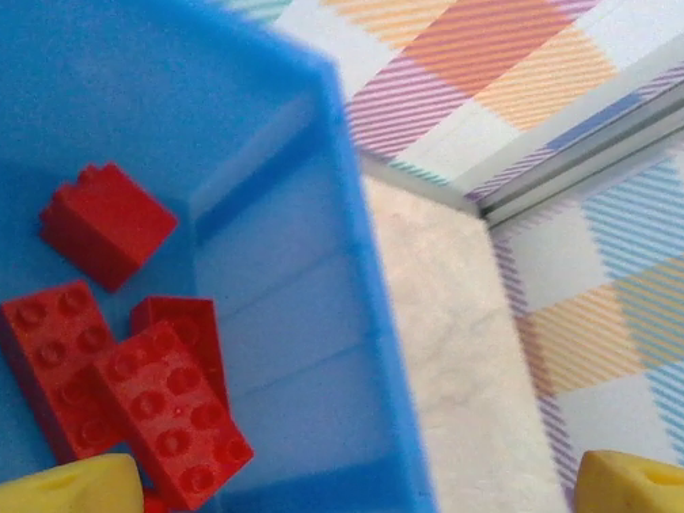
Work out how far left or right the blue container tray @ (68, 61) is from the claw. (in mm) Positive means right.
-97

What is the projected distance from the fingertips to the red lego @ (105, 224) along the approach direction (mm)?
134

Is the gripper going to be short of the blue container tray @ (68, 61) even after moving 300 mm in the direction it points? Answer yes or no.
no

Should the hand be moved left or right to match up with the red lego @ (105, 224)?
left

